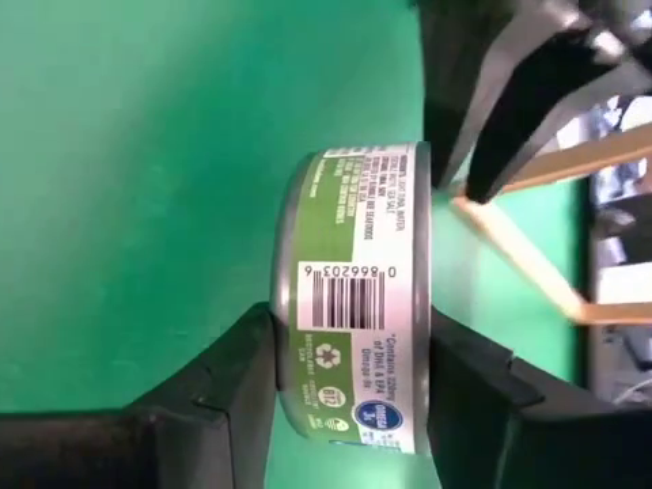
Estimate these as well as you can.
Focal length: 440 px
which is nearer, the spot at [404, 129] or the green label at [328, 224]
The green label at [328, 224]
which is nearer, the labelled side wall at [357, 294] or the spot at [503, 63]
The labelled side wall at [357, 294]
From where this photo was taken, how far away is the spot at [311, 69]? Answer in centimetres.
25.7 cm
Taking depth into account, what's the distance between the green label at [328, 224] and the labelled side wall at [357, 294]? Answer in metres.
0.016 m
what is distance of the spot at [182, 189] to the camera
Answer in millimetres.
192 mm
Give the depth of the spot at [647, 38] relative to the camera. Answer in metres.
0.185 m
